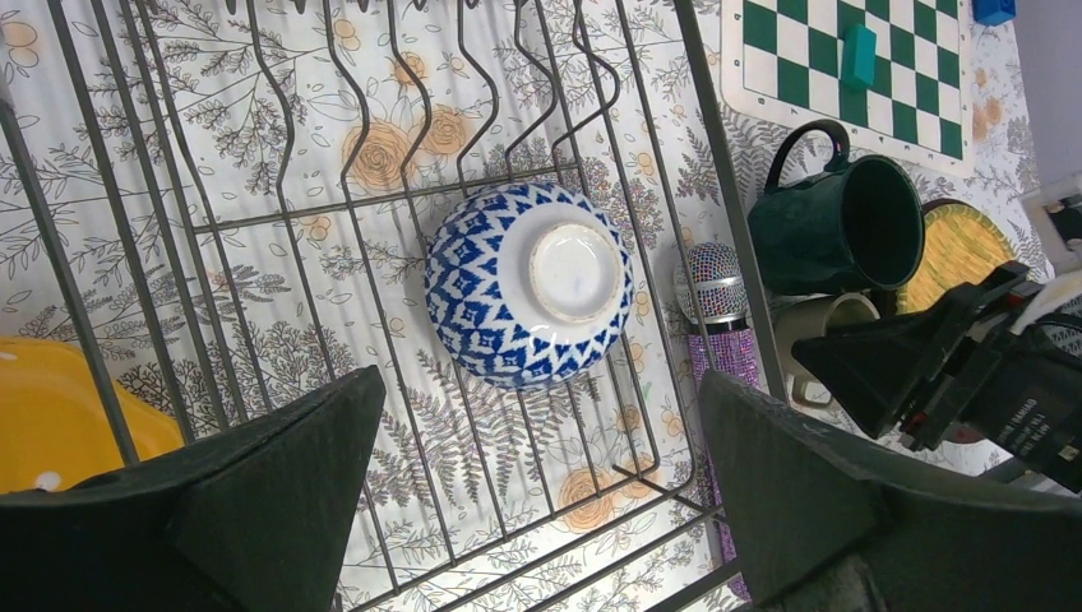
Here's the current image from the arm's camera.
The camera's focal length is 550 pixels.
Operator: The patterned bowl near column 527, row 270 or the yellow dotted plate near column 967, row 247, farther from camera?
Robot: The yellow dotted plate
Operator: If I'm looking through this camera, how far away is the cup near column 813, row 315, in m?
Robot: Approx. 0.383 m
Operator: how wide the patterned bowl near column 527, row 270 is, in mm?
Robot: Approx. 107 mm
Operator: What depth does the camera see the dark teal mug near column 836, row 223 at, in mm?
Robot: Approx. 337 mm
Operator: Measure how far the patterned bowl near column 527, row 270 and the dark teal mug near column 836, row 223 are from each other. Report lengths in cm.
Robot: Approx. 21.0 cm
